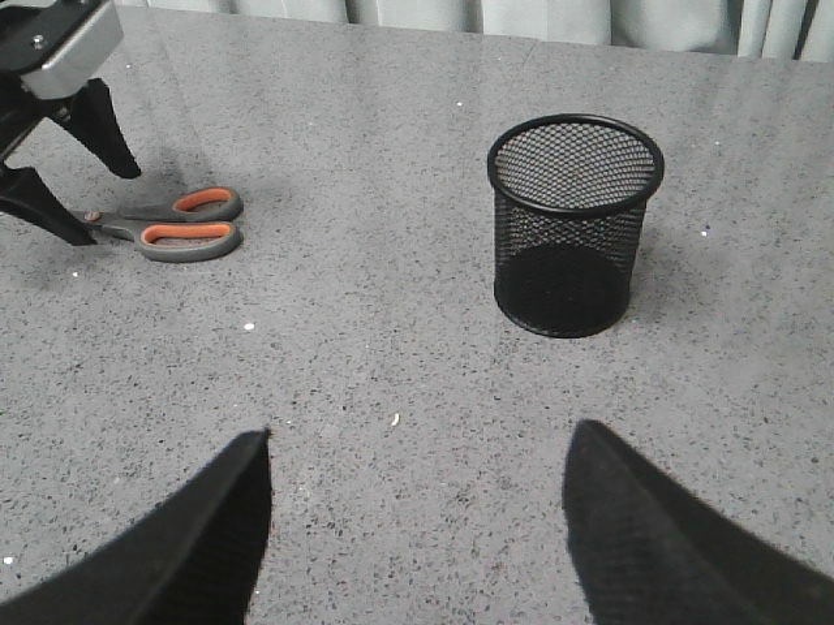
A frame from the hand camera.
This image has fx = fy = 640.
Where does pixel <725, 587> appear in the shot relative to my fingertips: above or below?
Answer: Below.
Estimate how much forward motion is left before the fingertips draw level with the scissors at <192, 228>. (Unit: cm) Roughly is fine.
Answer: 34cm.
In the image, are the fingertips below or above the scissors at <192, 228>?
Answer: Below.
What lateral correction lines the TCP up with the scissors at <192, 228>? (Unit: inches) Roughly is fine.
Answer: Left by 6in.
